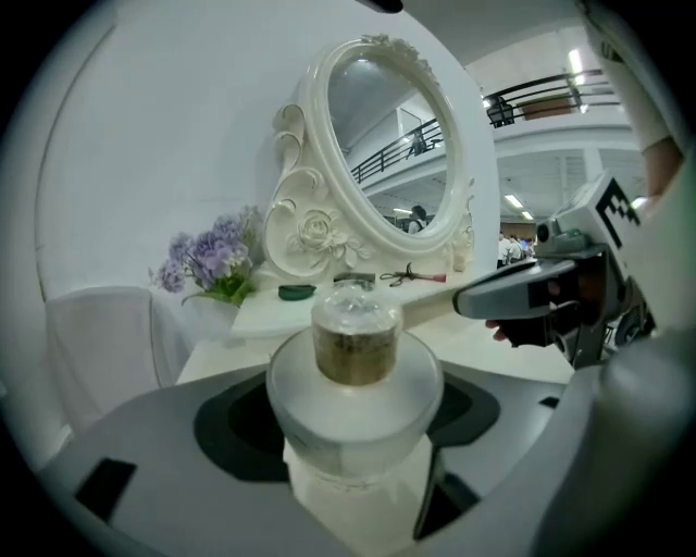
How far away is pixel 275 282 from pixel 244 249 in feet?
0.24

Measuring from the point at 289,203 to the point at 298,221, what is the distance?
1.25 inches

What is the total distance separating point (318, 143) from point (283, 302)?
267 millimetres

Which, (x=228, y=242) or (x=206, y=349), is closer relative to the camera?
(x=228, y=242)

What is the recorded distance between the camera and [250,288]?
235mm

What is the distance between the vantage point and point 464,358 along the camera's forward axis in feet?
0.73

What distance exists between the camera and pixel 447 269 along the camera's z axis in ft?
1.50

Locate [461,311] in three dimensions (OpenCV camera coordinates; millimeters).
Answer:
(98, 28, 125)

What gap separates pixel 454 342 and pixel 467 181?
528mm

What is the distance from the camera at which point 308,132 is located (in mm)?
221

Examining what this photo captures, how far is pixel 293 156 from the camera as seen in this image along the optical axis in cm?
22.8

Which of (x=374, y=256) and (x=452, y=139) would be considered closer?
(x=374, y=256)

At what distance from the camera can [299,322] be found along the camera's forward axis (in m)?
0.16

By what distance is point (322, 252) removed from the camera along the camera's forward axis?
0.28 m

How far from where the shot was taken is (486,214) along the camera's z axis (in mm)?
589

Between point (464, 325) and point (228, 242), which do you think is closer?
point (228, 242)

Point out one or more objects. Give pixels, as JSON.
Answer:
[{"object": "small container", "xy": [353, 358]}]

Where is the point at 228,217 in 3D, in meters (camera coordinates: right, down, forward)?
(-0.164, -0.085, 0.188)
